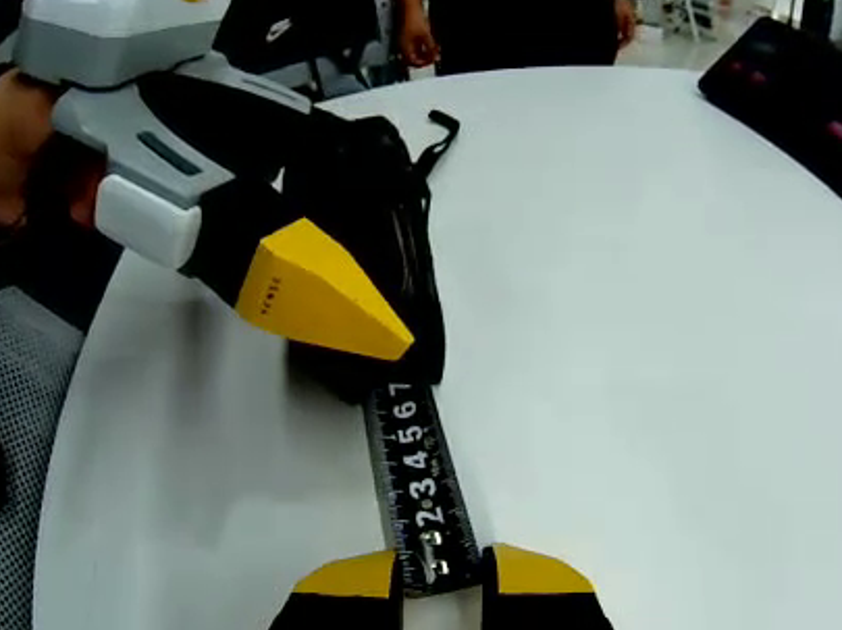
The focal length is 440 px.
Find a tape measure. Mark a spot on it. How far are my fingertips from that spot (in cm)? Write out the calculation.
Where the fingertips would meet: at (457, 532), depth ≈ 12.5 cm
Tape measure: at (427, 520), depth ≈ 11.1 cm
Ahead = object depth - fingertip depth = 11.1 - 12.5 = -1.4 cm
Right of the fingertips ≈ -0.9 cm
Down from the fingertips ≈ -1.1 cm
Straight-line distance = √(ahead² + right² + down²) = √((-1.4)² + (-0.9)² + (-1.1)²) = 2.0 cm
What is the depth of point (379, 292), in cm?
14.8
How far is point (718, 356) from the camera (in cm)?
17.0
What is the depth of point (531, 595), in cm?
8.0
